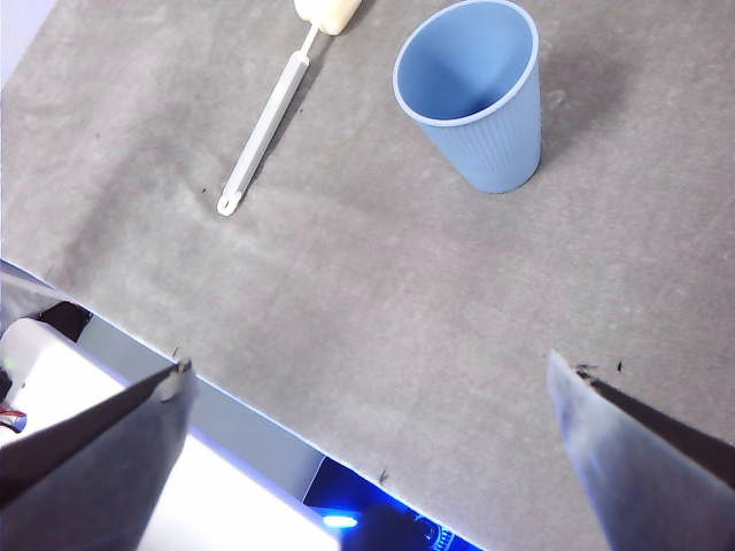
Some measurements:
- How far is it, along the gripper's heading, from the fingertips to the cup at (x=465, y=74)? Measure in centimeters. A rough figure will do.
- The remaining forward travel before the fingers are even with the cup at (x=465, y=74) is 26 centimeters.
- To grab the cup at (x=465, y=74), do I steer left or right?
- Relative to the gripper, the cup at (x=465, y=74) is on the right.
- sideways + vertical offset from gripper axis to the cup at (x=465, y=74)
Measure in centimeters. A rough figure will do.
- Aligning the claw with the cup at (x=465, y=74) in the tool frame takes 6 centimeters to the right and 7 centimeters up.
